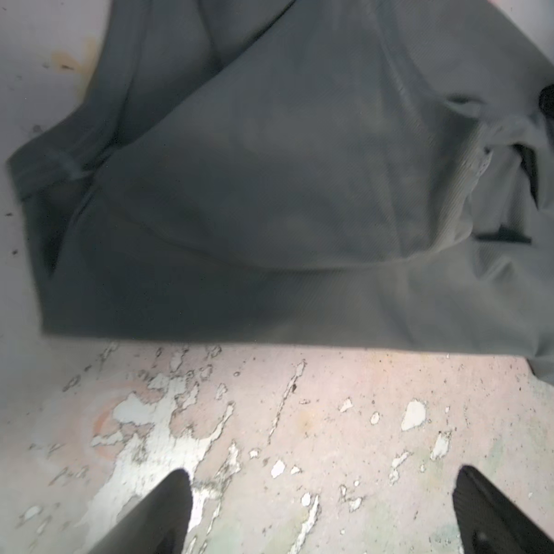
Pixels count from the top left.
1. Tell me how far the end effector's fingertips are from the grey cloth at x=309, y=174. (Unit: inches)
5.0 in
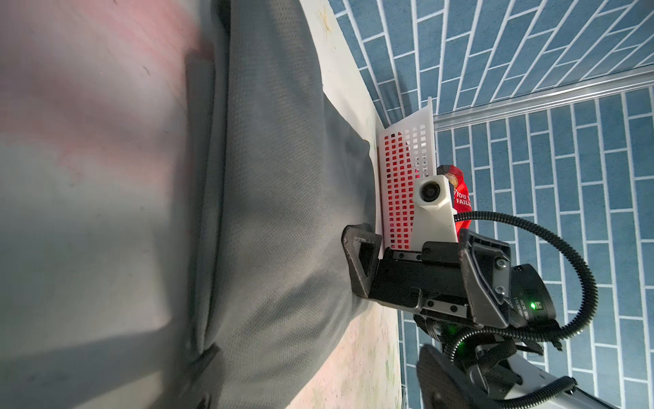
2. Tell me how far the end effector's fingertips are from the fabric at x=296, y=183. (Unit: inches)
3.0 in
